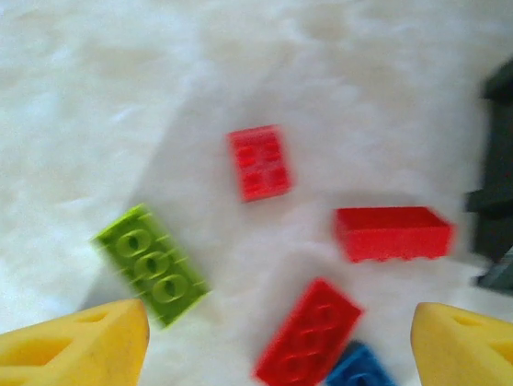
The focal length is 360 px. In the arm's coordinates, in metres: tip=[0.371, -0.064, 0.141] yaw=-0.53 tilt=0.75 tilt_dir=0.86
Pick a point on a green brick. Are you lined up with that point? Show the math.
Green brick: pixel (151, 264)
Going straight down, the gripper lands at: (243, 302)
Gap right in the picture ≈ -0.054 m
Gap up in the picture ≈ 0.021 m
Picture right, in the arm's axes = (cos(yaw), sin(yaw)) = (cos(-0.53), sin(-0.53)) = (0.863, -0.506)
Picture up, in the arm's axes = (-sin(yaw), cos(yaw)) = (0.506, 0.863)
Move = gap right × picture right + gap up × picture up = -0.054 × (0.863, -0.506) + 0.021 × (0.506, 0.863) = (-0.036, 0.045) m
Target = tip + move = (0.371, -0.064) + (-0.036, 0.045) = (0.335, -0.019) m
Length of the move = √((-0.036)² + 0.045²) = 0.058 m
Lined up (within 0.02 m)? 0.058 ≥ 0.02, so no
